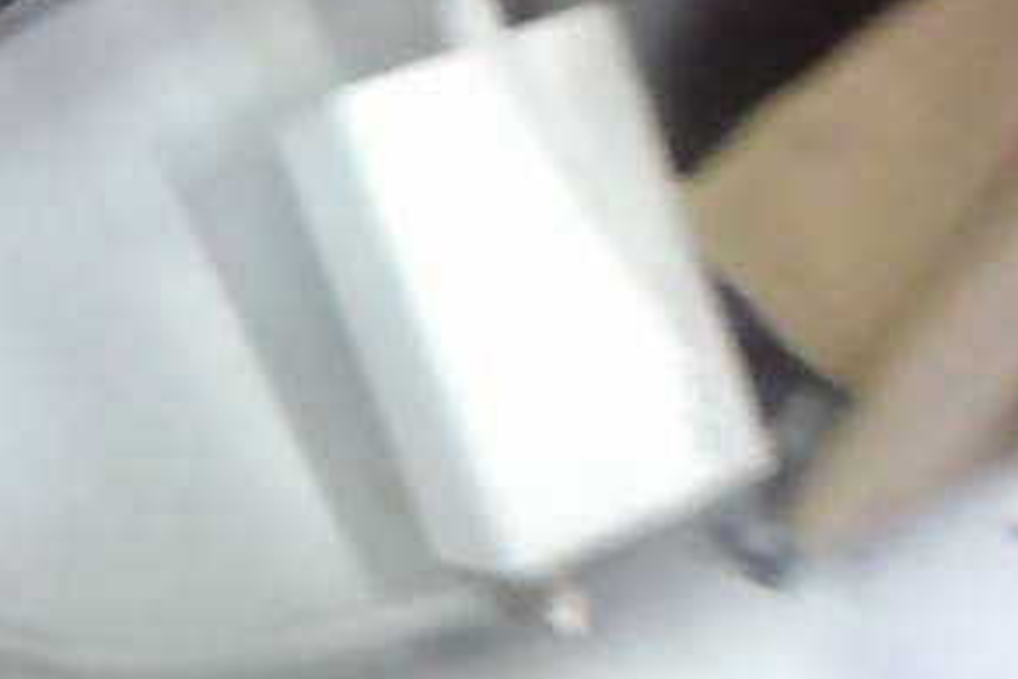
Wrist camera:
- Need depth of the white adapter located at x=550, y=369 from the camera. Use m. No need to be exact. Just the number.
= 0.20
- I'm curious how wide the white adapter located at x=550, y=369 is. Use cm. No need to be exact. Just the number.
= 5
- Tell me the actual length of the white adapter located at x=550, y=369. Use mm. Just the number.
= 66
